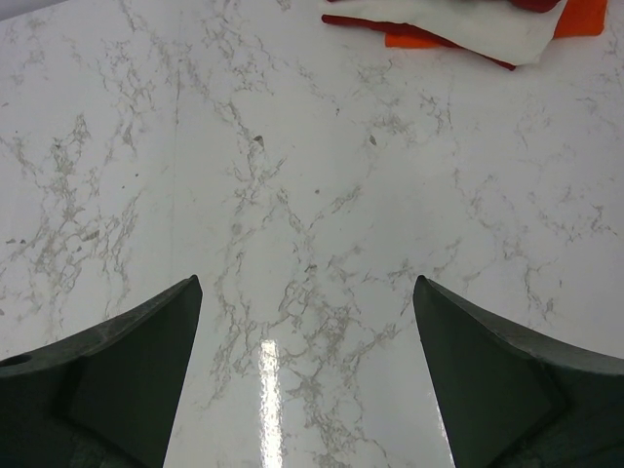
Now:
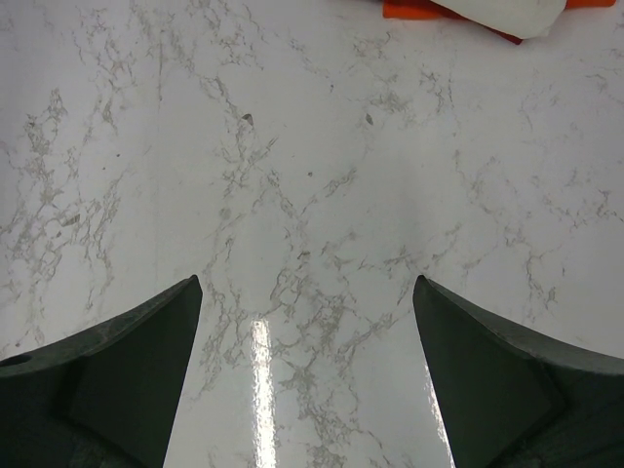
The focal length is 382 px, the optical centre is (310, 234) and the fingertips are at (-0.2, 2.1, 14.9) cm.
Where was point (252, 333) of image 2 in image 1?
[260, 344]
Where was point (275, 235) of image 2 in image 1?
[283, 249]
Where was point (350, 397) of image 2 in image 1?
[355, 406]
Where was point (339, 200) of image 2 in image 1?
[344, 216]
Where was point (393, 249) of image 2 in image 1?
[396, 262]
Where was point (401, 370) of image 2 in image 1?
[404, 379]
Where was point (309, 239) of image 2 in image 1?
[315, 253]
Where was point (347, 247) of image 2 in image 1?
[352, 260]
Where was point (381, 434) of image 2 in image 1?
[386, 443]
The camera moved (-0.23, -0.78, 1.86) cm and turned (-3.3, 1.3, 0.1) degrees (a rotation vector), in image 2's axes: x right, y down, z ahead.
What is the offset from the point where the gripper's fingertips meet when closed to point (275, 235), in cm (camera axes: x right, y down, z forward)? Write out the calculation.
In image 1: (283, 249)
Lens distortion: small
Without the rotation = (283, 249) rotated by (3.3, -1.3, -0.1) degrees = (274, 227)
Parallax in y = 227 - 235 = -8 px, too small to triangulate
Depth ≈ 37.8 cm
Right of the camera = (x - centre x) × depth / focal length = (275 - 310) × 37.8 / 382 = -3.5 cm
Down from the camera = (y - centre y) × depth / focal length = (235 - 234) × 37.8 / 382 = 0.1 cm
From the fingertips = (right, down, depth) - fingertips = (-3.5, 0.1, 37.8) - (-0.2, 2.1, 14.9) = (-3.3, -2.0, 22.9) cm
Is that point where the fingertips would close? no
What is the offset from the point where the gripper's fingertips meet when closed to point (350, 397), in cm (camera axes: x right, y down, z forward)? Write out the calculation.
In image 1: (355, 406)
Lens distortion: small
Without the rotation = (355, 406) rotated by (3.3, -1.3, -0.1) degrees = (346, 380)
Parallax in y = 380 - 397 = -17 px
Pixels from centre = 380 - 234 = 146 px
Depth = (focal length × move down - pixels from centre × move ahead) / parallax = (382 × (-0.78) - 146 × 1.86) / (-17) = (-297.96 - 271.56) / (-17) = -569.52 / (-17) = 33.5 cm
Right of the camera = (x - centre x) × depth / focal length = (350 - 310) × 33.5 / 382 = 3.5 cm
Down from the camera = (y - centre y) × depth / focal length = (397 - 234) × 33.5 / 382 = 14.3 cm
From the fingertips = (right, down, depth) - fingertips = (3.5, 14.3, 33.5) - (-0.2, 2.1, 14.9) = (3.7, 12.2, 18.6) cm
Is that point where the fingertips would close? no
